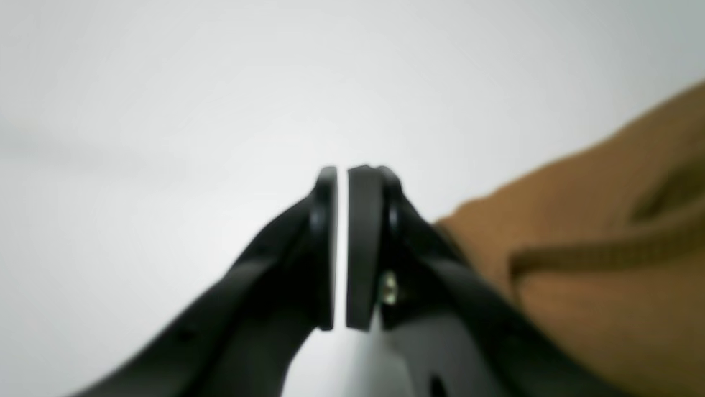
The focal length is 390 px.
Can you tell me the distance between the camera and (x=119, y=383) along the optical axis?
0.051m

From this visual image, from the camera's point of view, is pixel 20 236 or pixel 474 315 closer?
pixel 474 315

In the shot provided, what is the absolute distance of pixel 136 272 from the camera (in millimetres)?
165

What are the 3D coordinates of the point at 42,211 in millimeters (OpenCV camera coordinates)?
(-148, 6, 185)

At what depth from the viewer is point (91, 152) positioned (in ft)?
0.623

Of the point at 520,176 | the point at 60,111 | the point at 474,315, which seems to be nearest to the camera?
the point at 474,315

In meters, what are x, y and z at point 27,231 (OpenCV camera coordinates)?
(-0.153, 0.016, 0.183)

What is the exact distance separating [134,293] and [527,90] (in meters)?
0.181

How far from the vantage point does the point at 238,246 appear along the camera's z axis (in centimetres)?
15.9

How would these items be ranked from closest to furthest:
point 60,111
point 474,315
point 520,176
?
point 474,315 < point 520,176 < point 60,111

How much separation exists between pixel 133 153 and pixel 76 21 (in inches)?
3.93

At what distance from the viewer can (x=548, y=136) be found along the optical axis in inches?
5.84

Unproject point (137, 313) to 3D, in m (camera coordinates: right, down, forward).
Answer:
(-0.088, 0.048, 0.159)

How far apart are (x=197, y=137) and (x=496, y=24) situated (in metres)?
0.140

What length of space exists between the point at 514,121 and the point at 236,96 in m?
0.122

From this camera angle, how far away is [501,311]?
2.66 inches

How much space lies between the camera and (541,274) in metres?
0.134

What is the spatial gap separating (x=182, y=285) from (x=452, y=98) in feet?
0.440

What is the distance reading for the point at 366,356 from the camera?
13.6 centimetres

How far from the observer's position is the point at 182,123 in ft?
0.605

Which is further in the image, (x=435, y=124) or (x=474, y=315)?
(x=435, y=124)

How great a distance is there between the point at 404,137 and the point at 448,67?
0.119ft

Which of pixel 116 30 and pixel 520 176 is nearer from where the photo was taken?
pixel 520 176
